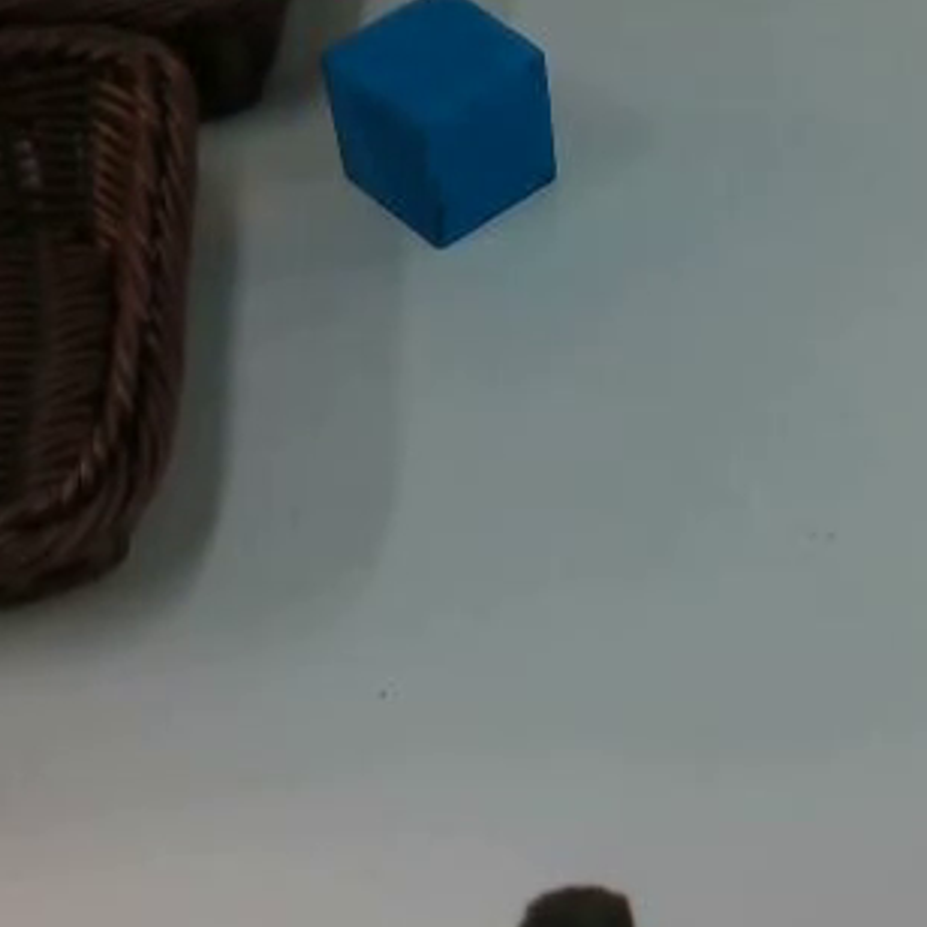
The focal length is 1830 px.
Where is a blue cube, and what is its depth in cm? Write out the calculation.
Location: (440, 112)
Edge pixels: (385, 12), (503, 212)
Size in the image = √((503 - 385)² + (212 - 12)²) = 232 px
Physical size ≈ 6.9 cm
Distance from the camera = focal length × physical size / size in the image = 1830 × 6.9 / 232 = 54.4 cm
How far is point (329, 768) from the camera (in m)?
0.450
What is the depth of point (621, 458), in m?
0.514
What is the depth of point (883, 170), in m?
0.592
